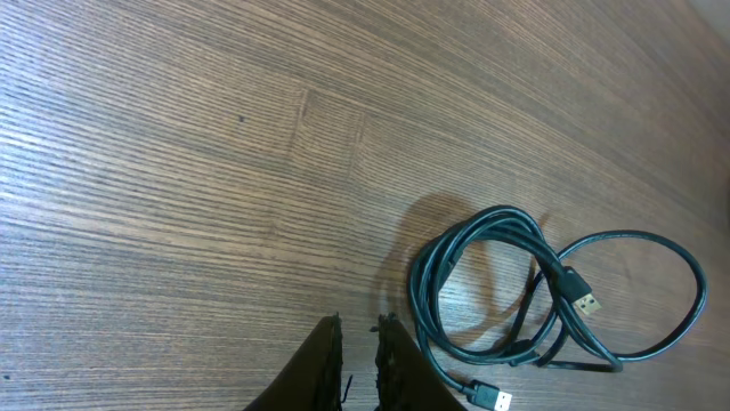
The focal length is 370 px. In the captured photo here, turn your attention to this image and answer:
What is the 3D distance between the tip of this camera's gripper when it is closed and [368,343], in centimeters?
12.9

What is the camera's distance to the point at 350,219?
21.2cm

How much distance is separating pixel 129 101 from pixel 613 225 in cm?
38.5

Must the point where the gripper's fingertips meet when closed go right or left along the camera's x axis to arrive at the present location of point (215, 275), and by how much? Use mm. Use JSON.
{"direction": "left", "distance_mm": 71}

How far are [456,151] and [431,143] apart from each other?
2.2 cm

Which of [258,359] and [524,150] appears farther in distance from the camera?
[524,150]

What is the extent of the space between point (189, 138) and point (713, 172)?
22.93 inches

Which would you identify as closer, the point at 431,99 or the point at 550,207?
the point at 431,99

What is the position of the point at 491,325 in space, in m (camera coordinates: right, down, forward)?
(0.089, 0.085, 0.264)

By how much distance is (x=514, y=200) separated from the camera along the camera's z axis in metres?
0.278

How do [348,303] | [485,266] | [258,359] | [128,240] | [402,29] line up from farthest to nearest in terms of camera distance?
[485,266], [402,29], [348,303], [258,359], [128,240]

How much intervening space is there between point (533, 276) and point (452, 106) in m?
0.146

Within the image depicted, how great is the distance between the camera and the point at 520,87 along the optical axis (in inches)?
11.17

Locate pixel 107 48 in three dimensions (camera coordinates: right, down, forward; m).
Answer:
(-0.111, -0.068, 0.158)

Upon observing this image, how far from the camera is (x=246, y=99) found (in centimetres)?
18.5

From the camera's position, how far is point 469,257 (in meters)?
0.255

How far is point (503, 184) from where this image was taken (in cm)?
27.3

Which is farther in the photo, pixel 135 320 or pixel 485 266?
pixel 485 266

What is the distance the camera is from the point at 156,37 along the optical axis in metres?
0.167

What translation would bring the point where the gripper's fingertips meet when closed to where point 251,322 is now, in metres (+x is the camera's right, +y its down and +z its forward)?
(-0.056, 0.024, 0.089)

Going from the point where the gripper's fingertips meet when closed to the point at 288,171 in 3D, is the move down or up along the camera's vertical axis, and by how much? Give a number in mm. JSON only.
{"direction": "up", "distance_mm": 52}

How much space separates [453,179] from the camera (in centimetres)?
24.9

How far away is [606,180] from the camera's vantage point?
33.8cm

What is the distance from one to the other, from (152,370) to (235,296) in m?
0.046

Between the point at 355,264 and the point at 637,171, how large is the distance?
323 millimetres

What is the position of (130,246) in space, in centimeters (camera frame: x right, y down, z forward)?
(-10.3, 1.7, 16.0)

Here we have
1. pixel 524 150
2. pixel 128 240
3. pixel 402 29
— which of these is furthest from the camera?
pixel 524 150
